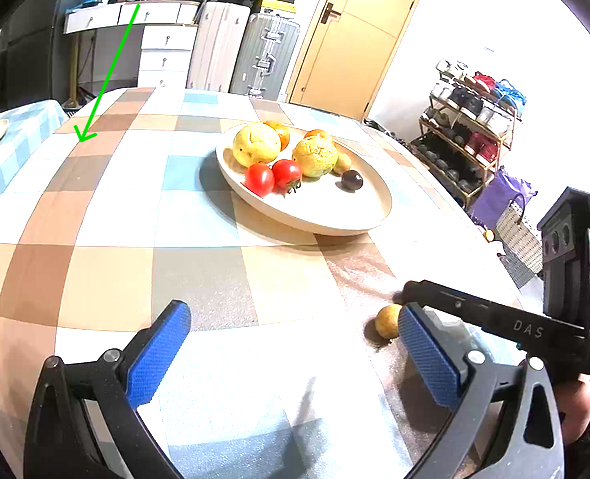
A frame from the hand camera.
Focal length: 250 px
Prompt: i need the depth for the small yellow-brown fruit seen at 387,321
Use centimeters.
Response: 15.3

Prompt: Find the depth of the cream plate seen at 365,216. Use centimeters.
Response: 25.6

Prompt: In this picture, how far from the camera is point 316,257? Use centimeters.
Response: 20.0

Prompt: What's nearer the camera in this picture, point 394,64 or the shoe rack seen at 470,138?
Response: shoe rack seen at 470,138

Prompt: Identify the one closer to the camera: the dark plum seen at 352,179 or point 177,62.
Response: dark plum seen at 352,179

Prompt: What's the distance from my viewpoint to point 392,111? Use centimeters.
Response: 214.4

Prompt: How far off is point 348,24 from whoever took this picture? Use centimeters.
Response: 156.8

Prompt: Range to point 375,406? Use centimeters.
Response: 12.5

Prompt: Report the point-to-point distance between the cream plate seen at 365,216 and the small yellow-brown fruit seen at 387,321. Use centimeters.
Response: 13.0

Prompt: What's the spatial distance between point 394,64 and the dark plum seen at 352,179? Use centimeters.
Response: 259.8

